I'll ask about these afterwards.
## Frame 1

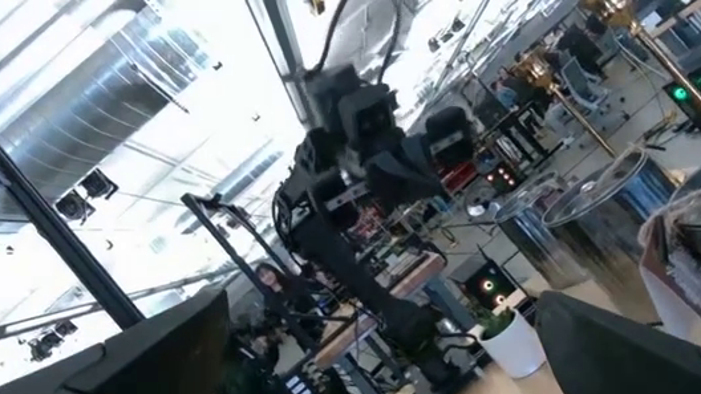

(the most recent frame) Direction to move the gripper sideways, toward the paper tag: right.
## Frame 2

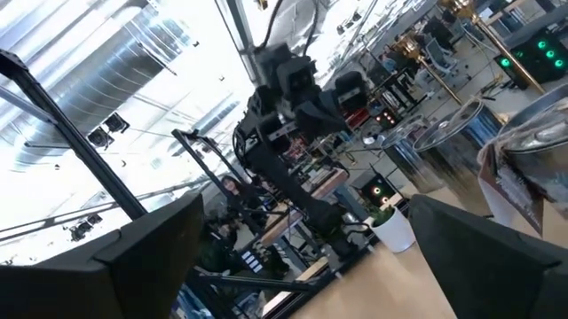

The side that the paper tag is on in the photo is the right.
